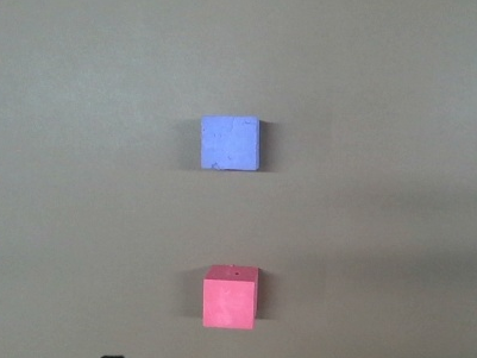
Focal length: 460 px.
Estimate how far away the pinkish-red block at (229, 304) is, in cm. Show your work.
Physical size ≈ 7.6 cm
Endpoints: (228, 328), (231, 266)
Size in the image = sqrt((231 - 228)^2 + (328 - 266)^2) = 62 px
Distance = focal length * physical size / size in the image = 460 * 7.6 / 62 = 56.4 cm
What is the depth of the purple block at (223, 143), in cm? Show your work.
Physical size ≈ 6.3 cm
Endpoints: (201, 143), (258, 143)
Size in the image = 258 - 201 = 57 px
Distance = focal length * physical size / size in the image = 460 * 6.3 / 57 = 50.8 cm
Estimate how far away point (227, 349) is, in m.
0.61
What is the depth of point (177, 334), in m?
0.61
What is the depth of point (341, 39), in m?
0.55
